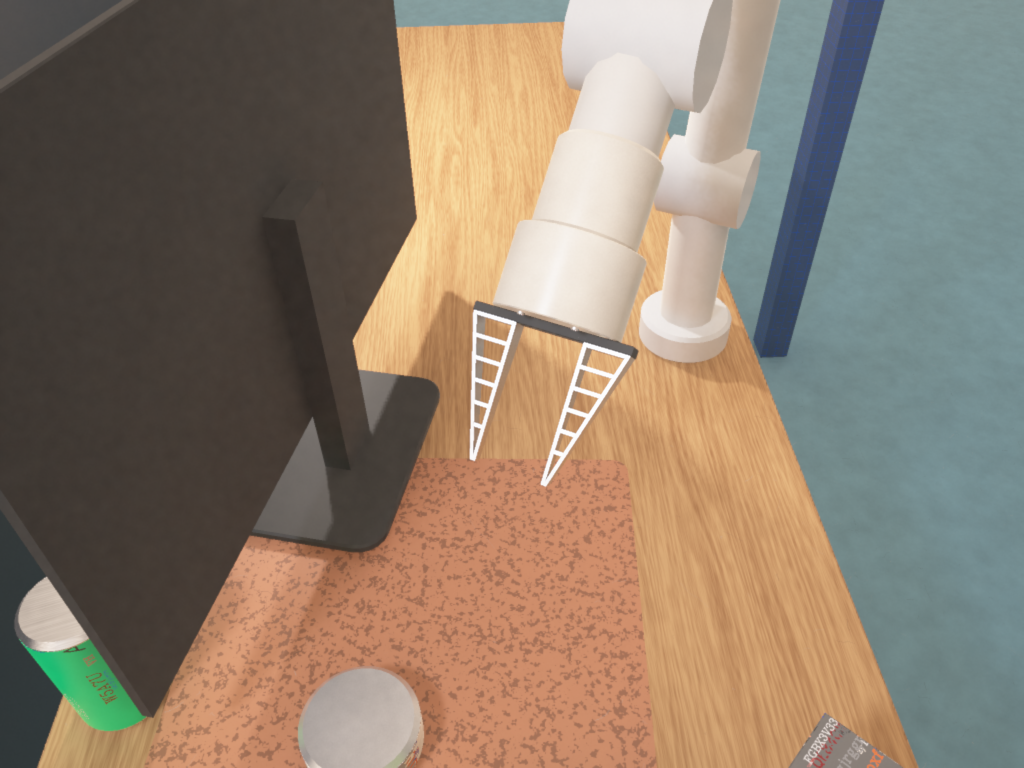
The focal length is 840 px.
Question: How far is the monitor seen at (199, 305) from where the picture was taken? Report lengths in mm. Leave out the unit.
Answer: 538

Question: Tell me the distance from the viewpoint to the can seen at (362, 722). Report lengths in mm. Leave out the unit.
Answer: 582

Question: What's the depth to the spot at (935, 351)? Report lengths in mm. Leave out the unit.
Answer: 2264

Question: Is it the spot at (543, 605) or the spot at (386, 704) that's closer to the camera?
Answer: spot at (386, 704)

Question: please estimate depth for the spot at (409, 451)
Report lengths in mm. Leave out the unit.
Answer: 800

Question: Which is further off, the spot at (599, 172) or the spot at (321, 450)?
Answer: spot at (321, 450)

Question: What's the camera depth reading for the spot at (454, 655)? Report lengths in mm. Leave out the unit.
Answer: 656

